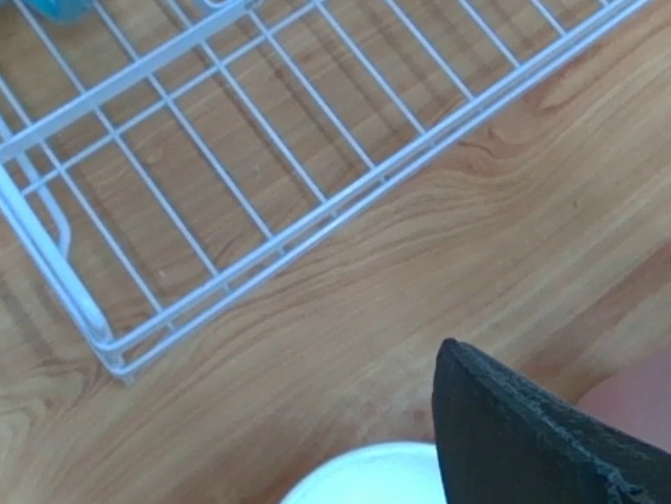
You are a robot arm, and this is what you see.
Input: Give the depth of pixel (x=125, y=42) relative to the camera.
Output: 41.8 centimetres
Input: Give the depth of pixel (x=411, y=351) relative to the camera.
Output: 41.1 centimetres
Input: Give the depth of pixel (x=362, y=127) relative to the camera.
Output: 43.3 centimetres
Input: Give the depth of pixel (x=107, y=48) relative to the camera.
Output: 41.8 centimetres
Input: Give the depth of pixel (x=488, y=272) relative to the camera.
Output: 42.6 centimetres
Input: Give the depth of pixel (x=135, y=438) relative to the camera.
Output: 38.1 centimetres
